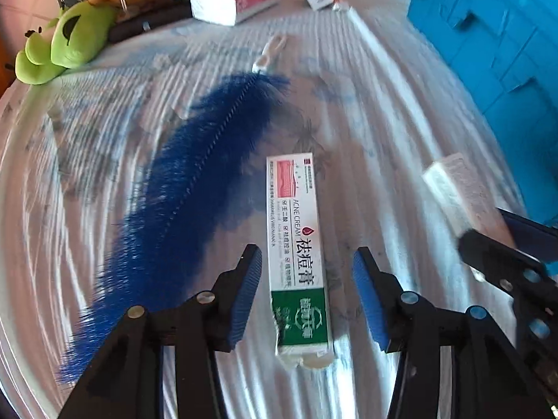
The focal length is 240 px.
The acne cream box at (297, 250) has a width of 3 cm.
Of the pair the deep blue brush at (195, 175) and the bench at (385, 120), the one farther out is the bench.
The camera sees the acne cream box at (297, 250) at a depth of 14 cm.
